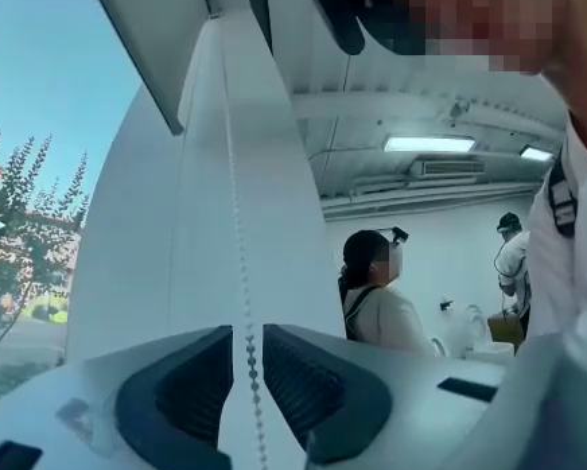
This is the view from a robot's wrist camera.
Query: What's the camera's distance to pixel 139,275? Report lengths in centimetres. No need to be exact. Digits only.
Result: 20
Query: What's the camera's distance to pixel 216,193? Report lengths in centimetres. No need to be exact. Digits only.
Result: 24
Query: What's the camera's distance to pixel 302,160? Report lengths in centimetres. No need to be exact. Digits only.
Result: 27
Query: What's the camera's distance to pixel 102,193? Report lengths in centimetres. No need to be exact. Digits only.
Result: 23
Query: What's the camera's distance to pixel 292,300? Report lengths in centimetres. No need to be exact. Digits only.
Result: 21
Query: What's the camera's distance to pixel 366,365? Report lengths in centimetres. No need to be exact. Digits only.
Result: 6
